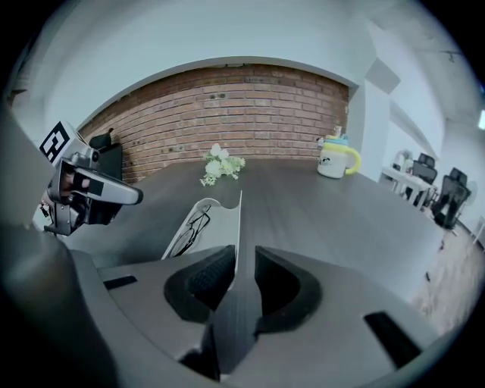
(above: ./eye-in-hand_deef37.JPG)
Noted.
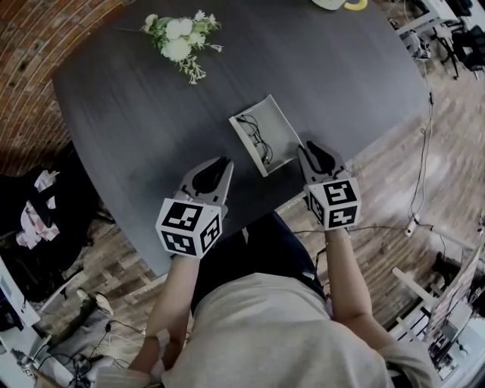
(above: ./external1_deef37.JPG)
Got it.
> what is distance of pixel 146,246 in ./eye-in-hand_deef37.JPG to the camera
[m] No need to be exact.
Roughly 0.15 meters
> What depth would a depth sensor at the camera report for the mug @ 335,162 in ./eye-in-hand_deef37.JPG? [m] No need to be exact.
Roughly 0.37 meters
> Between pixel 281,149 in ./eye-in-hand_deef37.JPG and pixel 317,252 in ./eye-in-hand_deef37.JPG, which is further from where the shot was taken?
Pixel 281,149 in ./eye-in-hand_deef37.JPG
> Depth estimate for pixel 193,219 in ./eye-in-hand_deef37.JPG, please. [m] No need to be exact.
Roughly 0.21 meters
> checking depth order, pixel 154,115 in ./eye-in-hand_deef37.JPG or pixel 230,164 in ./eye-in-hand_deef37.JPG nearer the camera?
Pixel 230,164 in ./eye-in-hand_deef37.JPG
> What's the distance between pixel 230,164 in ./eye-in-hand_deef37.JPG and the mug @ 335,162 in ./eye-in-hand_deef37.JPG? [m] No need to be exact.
Roughly 0.41 meters
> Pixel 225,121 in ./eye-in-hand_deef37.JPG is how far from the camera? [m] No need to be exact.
Roughly 0.74 meters
